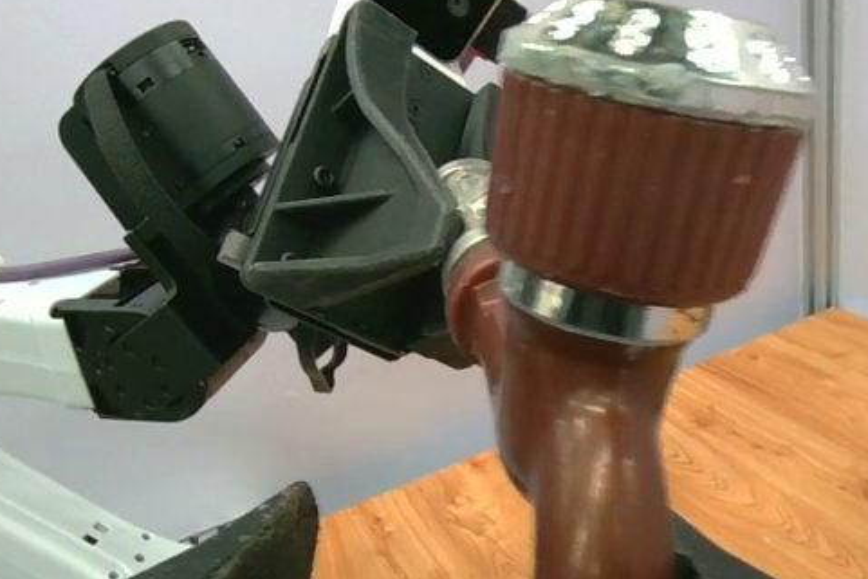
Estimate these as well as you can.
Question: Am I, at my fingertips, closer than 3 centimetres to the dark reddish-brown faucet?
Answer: No

